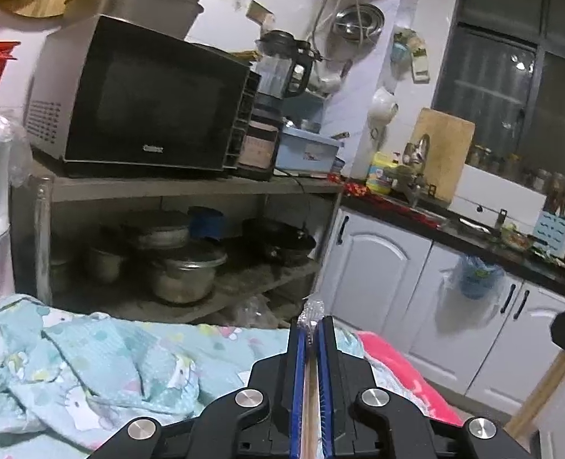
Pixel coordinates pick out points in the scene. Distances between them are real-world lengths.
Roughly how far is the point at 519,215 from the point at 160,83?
68.53 inches

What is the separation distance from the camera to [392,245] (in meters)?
1.346

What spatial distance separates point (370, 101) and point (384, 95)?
9.9 centimetres

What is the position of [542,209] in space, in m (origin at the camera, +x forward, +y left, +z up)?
(1.416, -1.352, 0.131)

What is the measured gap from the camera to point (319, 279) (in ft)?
5.064

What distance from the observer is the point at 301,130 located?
1.106 metres

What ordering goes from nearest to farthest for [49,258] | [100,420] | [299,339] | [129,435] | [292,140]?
[129,435], [299,339], [100,420], [49,258], [292,140]

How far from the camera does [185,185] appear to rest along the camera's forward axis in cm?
70.8

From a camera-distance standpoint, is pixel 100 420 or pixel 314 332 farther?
pixel 100 420

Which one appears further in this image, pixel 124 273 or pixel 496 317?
pixel 496 317

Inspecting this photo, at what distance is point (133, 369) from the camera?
1.210 feet

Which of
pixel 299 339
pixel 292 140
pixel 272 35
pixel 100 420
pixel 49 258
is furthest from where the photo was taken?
pixel 292 140

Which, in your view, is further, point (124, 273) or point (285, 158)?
point (285, 158)

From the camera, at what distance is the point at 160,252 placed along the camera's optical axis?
850 mm

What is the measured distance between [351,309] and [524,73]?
172.6cm

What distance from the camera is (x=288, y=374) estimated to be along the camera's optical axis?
90 mm

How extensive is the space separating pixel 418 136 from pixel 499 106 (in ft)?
1.931

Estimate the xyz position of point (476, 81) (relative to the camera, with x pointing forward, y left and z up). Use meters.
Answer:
(1.712, -1.160, 0.931)

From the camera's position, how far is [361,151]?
1.715 meters

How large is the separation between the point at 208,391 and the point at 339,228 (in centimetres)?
115.0

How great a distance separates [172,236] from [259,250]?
50.6cm

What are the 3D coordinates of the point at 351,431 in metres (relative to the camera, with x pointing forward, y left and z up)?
(0.068, -0.016, -0.046)

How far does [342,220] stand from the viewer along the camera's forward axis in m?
1.456
